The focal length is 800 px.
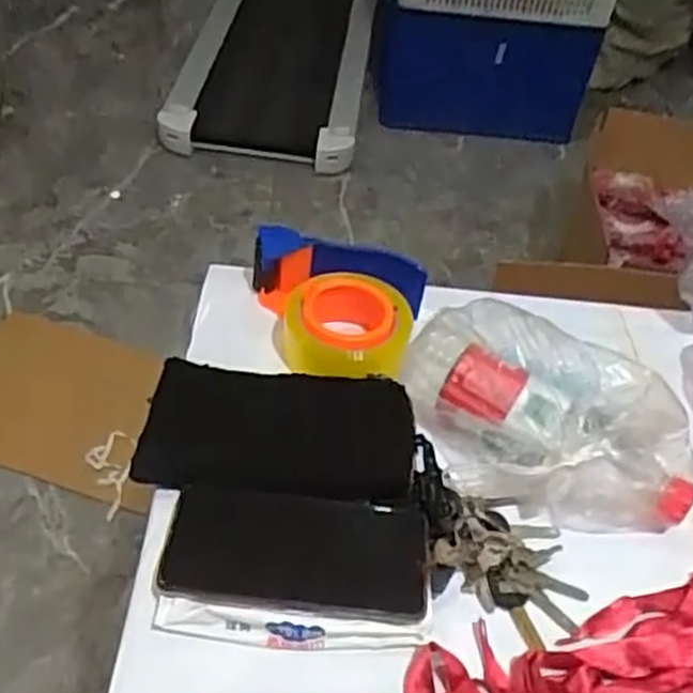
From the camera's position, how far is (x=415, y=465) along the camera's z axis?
22.15 inches

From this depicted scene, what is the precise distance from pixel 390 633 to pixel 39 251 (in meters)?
1.77

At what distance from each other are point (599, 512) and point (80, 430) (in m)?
1.39

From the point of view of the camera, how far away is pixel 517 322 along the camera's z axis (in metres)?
0.61

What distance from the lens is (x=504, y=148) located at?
6.608 feet

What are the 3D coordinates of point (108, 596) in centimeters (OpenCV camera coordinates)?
(-39.9, 41.9, 133.7)

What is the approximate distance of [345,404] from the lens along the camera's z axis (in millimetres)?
606

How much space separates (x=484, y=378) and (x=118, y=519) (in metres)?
1.06

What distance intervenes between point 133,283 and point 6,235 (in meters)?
0.38

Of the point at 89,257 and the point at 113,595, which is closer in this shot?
the point at 113,595

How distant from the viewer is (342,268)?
2.238 ft

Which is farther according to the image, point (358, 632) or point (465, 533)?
point (465, 533)

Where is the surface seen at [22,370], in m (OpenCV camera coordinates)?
(-0.705, 0.053, 1.732)

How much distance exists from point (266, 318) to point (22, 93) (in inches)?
79.12

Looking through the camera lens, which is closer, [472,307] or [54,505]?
[472,307]

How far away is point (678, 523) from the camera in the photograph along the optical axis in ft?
1.86

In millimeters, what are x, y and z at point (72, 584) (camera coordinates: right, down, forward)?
(-473, 411, 1375)

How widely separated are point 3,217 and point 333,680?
1845mm

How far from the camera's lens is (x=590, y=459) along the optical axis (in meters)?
0.55

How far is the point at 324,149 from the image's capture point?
210.6 cm

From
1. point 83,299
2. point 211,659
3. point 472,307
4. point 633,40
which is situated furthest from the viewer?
point 633,40

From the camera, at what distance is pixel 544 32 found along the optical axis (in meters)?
2.10

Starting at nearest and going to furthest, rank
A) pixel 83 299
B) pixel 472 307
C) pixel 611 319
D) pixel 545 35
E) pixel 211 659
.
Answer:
1. pixel 211 659
2. pixel 472 307
3. pixel 611 319
4. pixel 83 299
5. pixel 545 35
